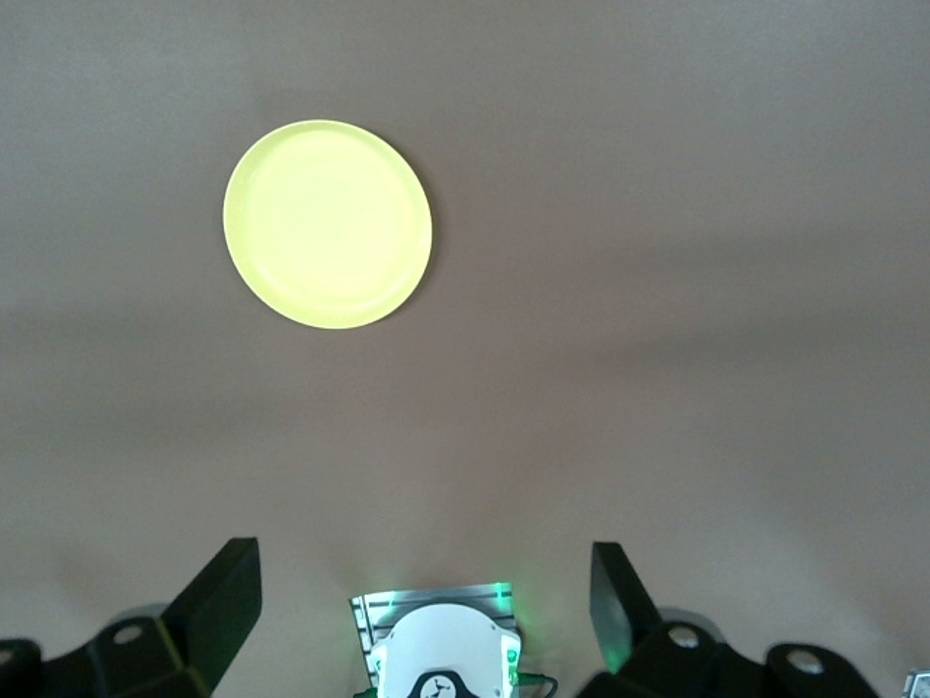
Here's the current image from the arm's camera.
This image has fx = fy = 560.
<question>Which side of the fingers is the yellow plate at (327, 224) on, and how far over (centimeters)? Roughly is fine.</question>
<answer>left by 11</answer>
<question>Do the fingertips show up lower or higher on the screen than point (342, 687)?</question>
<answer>higher</answer>
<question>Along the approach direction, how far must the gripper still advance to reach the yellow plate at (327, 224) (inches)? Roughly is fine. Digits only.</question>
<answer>14</answer>
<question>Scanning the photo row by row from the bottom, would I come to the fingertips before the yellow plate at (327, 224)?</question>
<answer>yes</answer>
